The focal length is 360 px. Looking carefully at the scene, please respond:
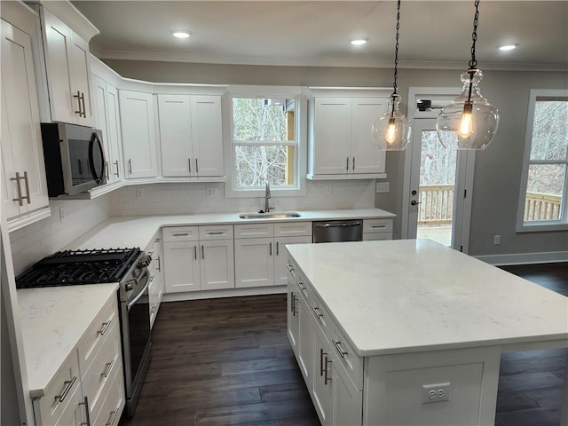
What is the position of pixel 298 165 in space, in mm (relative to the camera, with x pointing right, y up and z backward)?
(182, 590, -4527)

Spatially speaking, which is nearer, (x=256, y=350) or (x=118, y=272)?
(x=118, y=272)

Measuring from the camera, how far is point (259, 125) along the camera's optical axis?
446 centimetres

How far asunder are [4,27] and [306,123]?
320 cm

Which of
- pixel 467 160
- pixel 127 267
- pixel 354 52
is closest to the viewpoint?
pixel 127 267

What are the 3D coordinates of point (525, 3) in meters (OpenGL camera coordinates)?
(1.80, 1.55, -2.71)

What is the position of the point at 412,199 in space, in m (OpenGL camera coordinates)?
(1.70, 0.18, -4.84)

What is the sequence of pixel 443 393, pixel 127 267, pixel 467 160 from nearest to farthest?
pixel 443 393, pixel 127 267, pixel 467 160

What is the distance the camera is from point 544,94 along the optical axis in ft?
16.1

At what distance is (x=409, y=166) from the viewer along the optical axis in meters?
4.76

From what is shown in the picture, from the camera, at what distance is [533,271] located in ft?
16.1

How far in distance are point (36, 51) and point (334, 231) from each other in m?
3.08

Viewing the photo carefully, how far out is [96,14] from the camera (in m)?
2.83

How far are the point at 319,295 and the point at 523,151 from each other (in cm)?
459

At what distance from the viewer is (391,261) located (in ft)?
7.89

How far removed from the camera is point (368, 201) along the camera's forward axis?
15.6 ft

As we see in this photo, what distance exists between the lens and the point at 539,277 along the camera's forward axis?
4.68 m

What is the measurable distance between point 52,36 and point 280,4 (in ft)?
4.97

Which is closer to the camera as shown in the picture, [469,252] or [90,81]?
[90,81]

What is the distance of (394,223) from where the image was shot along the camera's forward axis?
15.9 ft

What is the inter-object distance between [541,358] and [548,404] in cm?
62

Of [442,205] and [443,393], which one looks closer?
[443,393]

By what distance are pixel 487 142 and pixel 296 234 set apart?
7.92 feet
